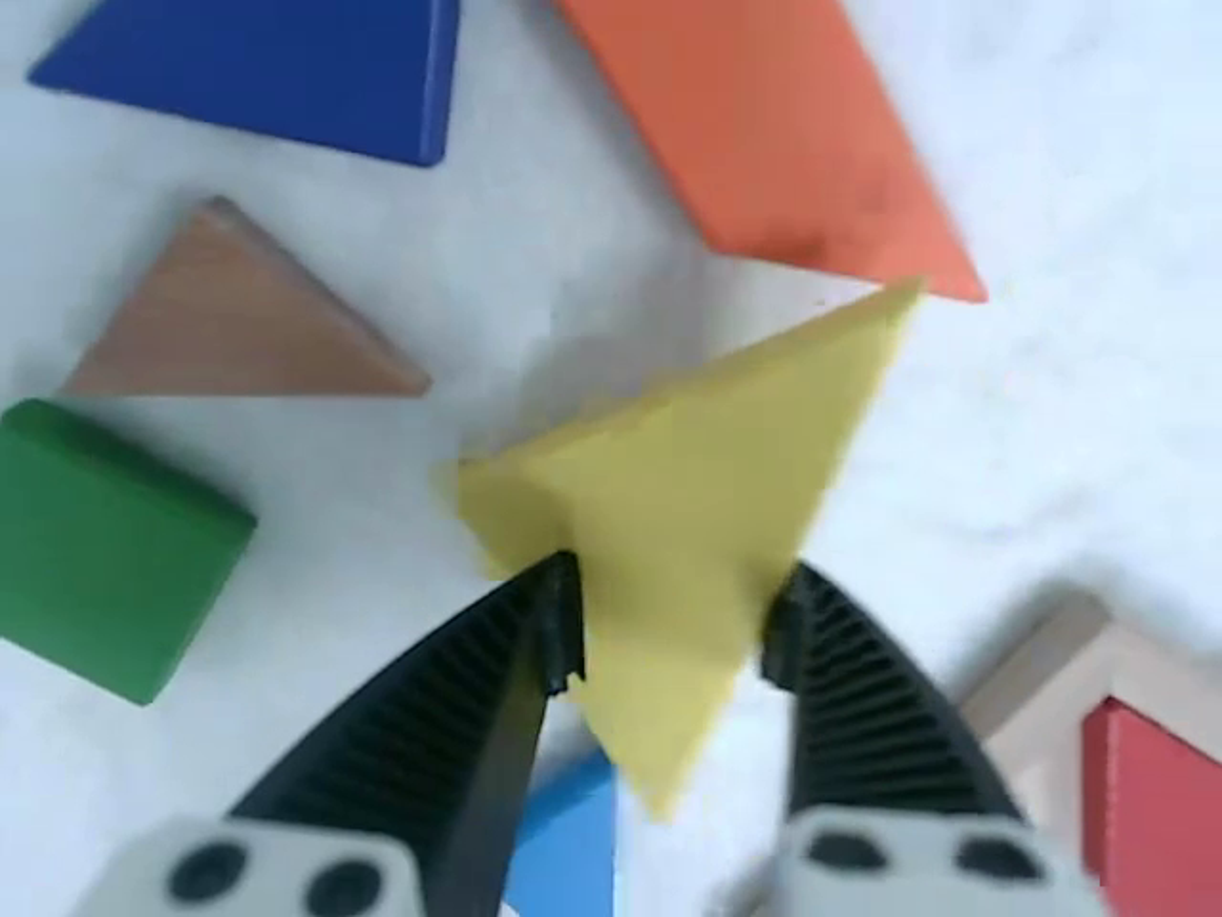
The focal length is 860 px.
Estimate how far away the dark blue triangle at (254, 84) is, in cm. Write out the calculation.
True size: about 3.8 cm
Opposite edges: (35, 84), (451, 84)
Size in pixels = 451 - 35 = 416 px
Distance = focal length * true size / size in pixels = 860 * 3.8 / 416 = 7.9 cm
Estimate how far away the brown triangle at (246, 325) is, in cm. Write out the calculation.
True size: about 2.0 cm
Opposite edges: (246, 214), (246, 396)
Size in pixels = 396 - 214 = 182 px
Distance = focal length * true size / size in pixels = 860 * 2.0 / 182 = 9.5 cm
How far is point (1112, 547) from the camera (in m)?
0.104
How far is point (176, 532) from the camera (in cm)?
10.3
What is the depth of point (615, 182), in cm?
8.7
